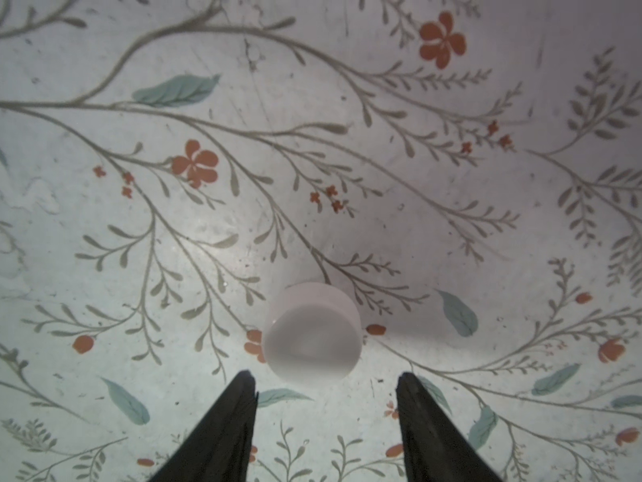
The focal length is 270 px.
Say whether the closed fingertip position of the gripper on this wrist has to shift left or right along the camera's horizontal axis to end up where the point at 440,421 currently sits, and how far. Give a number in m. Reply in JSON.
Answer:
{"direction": "right", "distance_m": 0.029}

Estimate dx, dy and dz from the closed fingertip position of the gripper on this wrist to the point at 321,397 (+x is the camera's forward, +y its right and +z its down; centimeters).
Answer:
(3.2, -0.2, 2.0)

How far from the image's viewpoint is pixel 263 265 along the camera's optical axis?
0.106 metres

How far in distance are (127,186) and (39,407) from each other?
0.382 feet

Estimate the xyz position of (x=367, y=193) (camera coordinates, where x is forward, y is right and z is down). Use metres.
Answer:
(0.097, 0.017, -0.016)

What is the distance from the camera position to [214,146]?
92mm

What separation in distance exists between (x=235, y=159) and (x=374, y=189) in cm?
5.0

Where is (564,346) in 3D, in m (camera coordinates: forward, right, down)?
(0.118, 0.108, 0.043)

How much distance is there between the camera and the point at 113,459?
14.2cm

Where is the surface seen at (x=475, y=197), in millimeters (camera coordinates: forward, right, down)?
(97, 56, -15)

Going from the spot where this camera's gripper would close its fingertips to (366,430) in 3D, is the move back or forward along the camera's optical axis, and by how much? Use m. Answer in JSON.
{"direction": "forward", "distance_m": 0.038}

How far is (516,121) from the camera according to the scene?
0.088m

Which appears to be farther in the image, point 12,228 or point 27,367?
point 27,367

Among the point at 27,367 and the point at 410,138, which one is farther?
the point at 27,367

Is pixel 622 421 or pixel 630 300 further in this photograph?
pixel 622 421

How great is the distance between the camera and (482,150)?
0.092 meters

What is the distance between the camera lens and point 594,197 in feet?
0.316

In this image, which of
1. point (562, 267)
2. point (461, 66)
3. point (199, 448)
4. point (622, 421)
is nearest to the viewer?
point (199, 448)

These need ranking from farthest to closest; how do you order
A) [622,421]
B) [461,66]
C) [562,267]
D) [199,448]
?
[622,421]
[562,267]
[461,66]
[199,448]

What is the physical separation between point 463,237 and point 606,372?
98 mm

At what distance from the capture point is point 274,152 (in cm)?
9.2

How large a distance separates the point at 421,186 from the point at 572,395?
12.4 centimetres

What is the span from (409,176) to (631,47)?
0.248ft

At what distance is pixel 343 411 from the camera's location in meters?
0.130

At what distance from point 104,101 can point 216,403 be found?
0.310 feet

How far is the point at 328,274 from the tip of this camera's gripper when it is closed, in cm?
3.8

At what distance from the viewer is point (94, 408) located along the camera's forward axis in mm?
131
